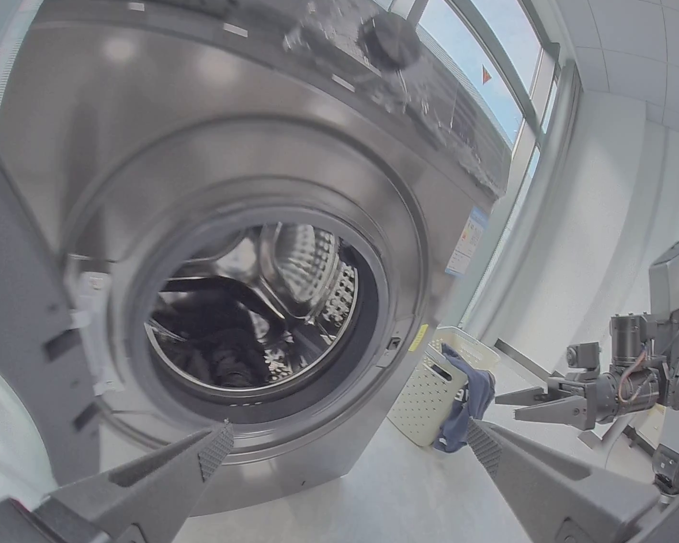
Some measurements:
Out of pixel (554,175) and pixel (305,112), which one is the farther away?
Answer: My answer is pixel (554,175).
Which is the closer of the two, pixel (362,212) or pixel (500,139)?
Answer: The closer one is pixel (362,212).
Pixel (362,212) from pixel (305,112), distance?
Answer: I'd say 11.3 centimetres.
